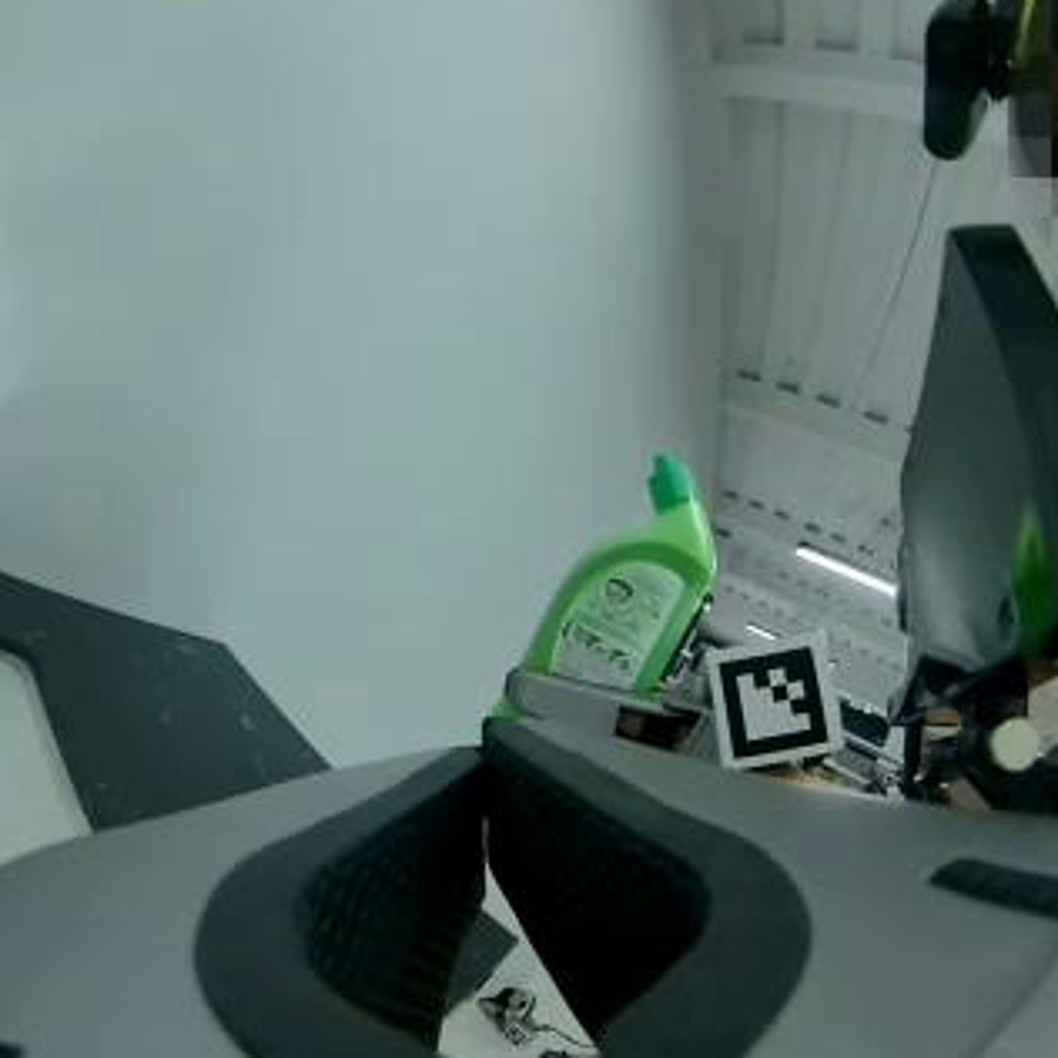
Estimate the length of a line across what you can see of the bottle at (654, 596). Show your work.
Physical span ~ 8.5 cm
Opposite edges: (585, 555), (694, 621)
Span in the image = sqrt((694 - 585)**2 + (621 - 555)**2) = 127 px
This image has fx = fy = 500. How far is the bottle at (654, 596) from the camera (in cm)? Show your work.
Distance from the camera = focal length * physical span / span in the image = 500 * 8.5 / 127 = 33.5 cm
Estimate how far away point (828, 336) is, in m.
2.06
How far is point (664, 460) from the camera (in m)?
0.36
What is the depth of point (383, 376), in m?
0.71
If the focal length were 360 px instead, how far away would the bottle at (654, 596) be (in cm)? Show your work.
Distance from the camera = focal length * physical span / span in the image = 360 * 8.5 / 127 = 24.1 cm
